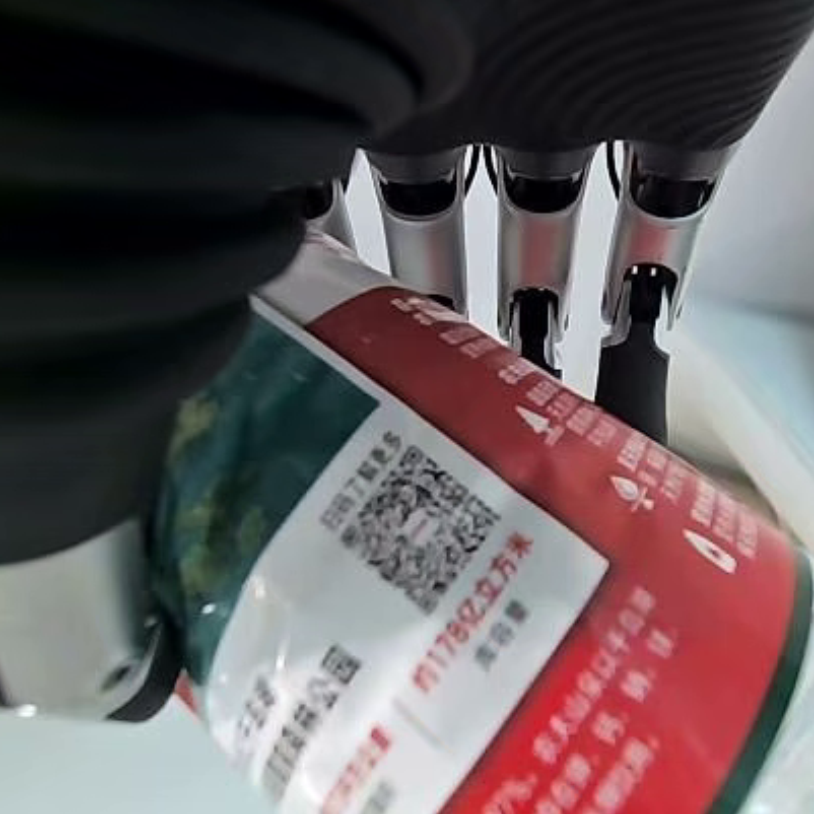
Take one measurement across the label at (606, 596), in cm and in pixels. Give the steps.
Real span ≈ 6.3 cm
Endpoints: (273, 539), (805, 631)
Span in pixels = √((805 − 273)² + (631 − 539)²) = 540 px
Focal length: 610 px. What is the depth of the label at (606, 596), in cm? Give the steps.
Depth = focal length × real span ÷ span in pixels = 610 × 6.3 ÷ 540 = 7.1 cm
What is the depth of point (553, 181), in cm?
11.1
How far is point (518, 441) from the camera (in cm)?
7.8
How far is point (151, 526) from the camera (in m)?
0.075
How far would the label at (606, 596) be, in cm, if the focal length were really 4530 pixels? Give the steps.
Depth = focal length × real span ÷ span in pixels = 4530 × 6.3 ÷ 540 = 52.9 cm
